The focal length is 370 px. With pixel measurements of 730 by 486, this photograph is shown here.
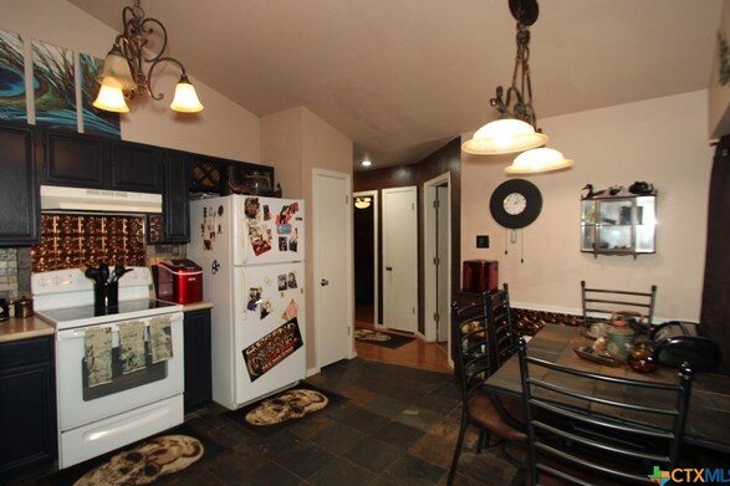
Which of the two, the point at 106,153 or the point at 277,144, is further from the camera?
the point at 277,144

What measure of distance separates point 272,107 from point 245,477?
123 inches

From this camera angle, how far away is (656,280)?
2.77 metres

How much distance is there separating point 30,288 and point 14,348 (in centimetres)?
66

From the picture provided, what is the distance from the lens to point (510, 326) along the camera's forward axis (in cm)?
249

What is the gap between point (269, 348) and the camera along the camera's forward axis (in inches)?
122

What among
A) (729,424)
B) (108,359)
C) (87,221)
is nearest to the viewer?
(729,424)

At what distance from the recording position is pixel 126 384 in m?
2.41

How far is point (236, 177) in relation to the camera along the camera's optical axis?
3.42 m

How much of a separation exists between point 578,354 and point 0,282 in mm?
3592

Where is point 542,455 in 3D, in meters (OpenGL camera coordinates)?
(0.76, -0.91, -1.61)

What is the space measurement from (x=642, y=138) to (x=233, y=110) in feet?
11.7

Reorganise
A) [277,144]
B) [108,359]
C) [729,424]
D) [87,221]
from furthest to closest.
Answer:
[277,144] > [87,221] > [108,359] > [729,424]

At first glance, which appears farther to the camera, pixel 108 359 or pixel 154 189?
pixel 154 189

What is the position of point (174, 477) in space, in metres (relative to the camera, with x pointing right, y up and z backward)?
(-1.11, -1.37, -2.15)

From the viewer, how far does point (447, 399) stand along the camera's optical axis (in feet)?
10.3

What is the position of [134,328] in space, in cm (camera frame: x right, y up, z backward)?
(-153, -57, -242)

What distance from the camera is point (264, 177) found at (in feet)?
11.0

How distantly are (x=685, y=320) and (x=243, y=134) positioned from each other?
406 centimetres

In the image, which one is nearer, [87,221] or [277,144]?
[87,221]

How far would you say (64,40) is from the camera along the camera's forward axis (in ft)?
8.59

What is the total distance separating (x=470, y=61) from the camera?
2607mm

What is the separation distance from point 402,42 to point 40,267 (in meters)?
2.98
